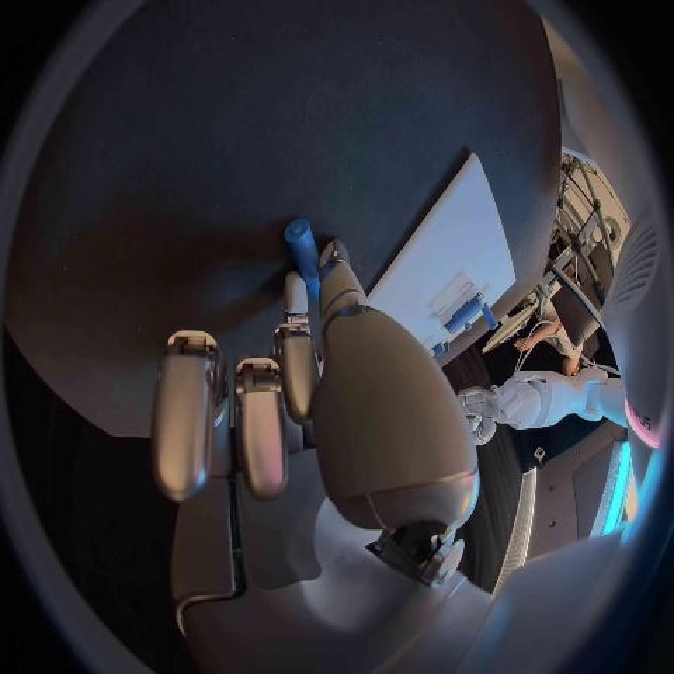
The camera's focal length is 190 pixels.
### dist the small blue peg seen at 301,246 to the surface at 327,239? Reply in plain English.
That's roughly 23 mm.

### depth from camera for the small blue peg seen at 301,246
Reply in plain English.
94 mm, roughly.

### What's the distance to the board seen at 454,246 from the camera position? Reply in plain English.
145 mm, roughly.

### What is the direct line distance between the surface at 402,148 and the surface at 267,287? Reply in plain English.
It comes to 106 mm.

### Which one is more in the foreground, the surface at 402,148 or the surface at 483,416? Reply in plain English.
The surface at 402,148 is closer.

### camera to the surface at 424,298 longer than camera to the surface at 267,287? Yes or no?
yes

